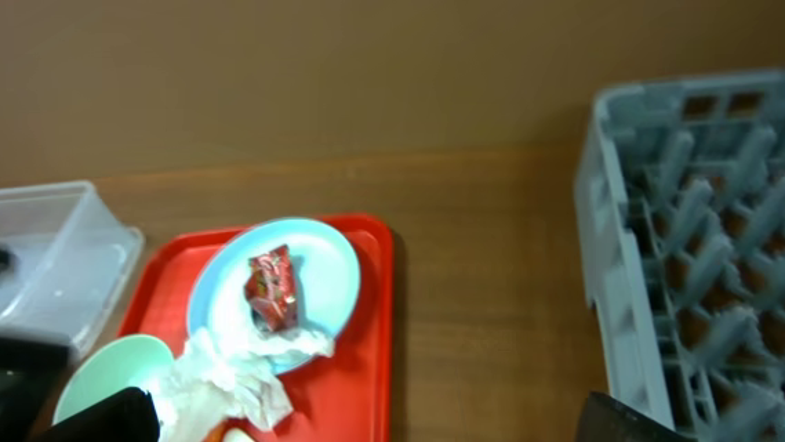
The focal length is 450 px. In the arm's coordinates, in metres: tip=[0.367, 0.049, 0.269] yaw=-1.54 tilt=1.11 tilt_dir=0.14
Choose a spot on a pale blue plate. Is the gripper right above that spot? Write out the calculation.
Pale blue plate: at (322, 253)
Spot straight below the gripper: below the image
Offset right in the image ≈ -0.107 m
Offset up in the image ≈ 0.259 m
Image right, in the arm's axes = (cos(yaw), sin(yaw)) = (cos(-1.54), sin(-1.54)) = (0.031, -1.000)
Image up, in the arm's axes = (-sin(yaw), cos(yaw)) = (1.000, 0.031)
Move = offset right * image right + offset up * image up = -0.107 * (0.031, -1.000) + 0.259 * (1.000, 0.031) = (0.256, 0.115) m
Goal = tip + move = (0.367, 0.049) + (0.256, 0.115) = (0.623, 0.164) m
Distance to move = sqrt(0.256^2 + 0.115^2) = 0.281 m
Lined up (within 0.02 m)? 0.281 >= 0.02, so no
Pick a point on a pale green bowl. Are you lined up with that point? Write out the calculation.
Pale green bowl: at (120, 366)
Spot straight below the gripper: below the image
Offset right in the image ≈ -0.299 m
Offset up in the image ≈ 0.143 m
Image right, in the arm's axes = (cos(yaw), sin(yaw)) = (cos(-1.54), sin(-1.54)) = (0.031, -1.000)
Image up, in the arm's axes = (-sin(yaw), cos(yaw)) = (1.000, 0.031)
Move = offset right * image right + offset up * image up = -0.299 * (0.031, -1.000) + 0.143 * (1.000, 0.031) = (0.134, 0.303) m
Goal = tip + move = (0.367, 0.049) + (0.134, 0.303) = (0.501, 0.352) m
Distance to move = sqrt(0.134^2 + 0.303^2) = 0.331 m
Lined up (within 0.02 m)? 0.331 >= 0.02, so no
